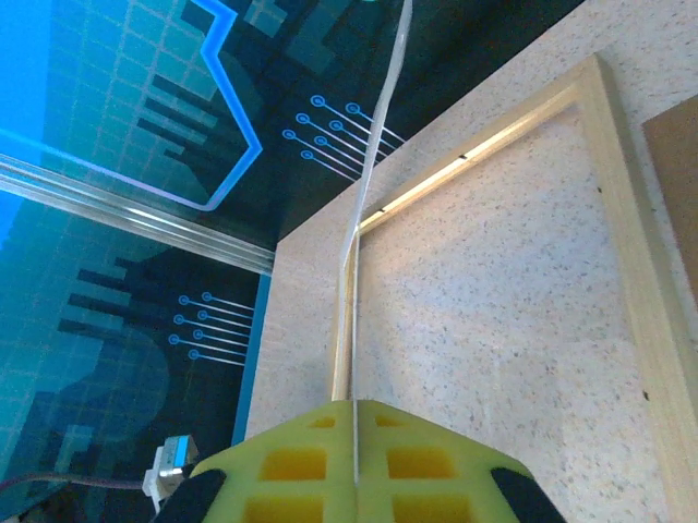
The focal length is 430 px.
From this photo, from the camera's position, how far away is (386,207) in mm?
506

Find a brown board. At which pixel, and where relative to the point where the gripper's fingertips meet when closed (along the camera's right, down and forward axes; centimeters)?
(676, 143), offset (21.0, -11.4, 18.1)

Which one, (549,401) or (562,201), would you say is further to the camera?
(562,201)

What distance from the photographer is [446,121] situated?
1.620 feet

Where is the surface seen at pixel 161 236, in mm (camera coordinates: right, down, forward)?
(-344, -53, 775)

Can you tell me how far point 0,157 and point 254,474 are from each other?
2.662 feet

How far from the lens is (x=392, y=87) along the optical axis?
485 mm

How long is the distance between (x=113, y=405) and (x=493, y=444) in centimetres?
59.1

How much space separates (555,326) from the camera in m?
0.304

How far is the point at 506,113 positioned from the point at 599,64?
3.14 inches

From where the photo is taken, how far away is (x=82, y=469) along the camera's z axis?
61.0 centimetres

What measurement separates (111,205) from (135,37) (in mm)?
356

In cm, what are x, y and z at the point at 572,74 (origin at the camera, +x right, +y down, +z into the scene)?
(17.7, -15.3, 33.9)

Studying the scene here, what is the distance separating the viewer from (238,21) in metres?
0.431

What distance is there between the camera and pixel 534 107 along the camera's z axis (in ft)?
1.183

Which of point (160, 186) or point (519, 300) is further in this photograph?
point (160, 186)

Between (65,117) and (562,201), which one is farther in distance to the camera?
(65,117)

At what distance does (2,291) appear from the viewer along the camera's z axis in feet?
2.040
